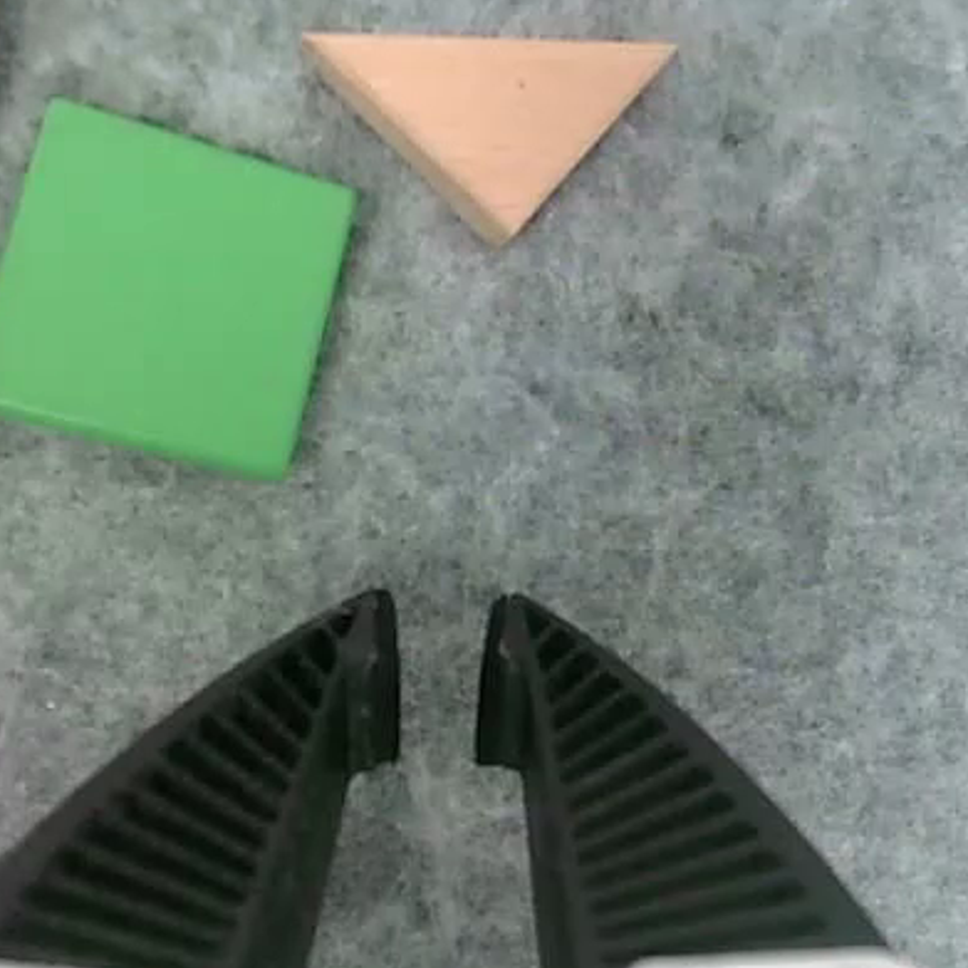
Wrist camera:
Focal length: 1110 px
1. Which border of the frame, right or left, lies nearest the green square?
left
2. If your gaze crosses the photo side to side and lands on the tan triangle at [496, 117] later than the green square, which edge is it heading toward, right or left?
right
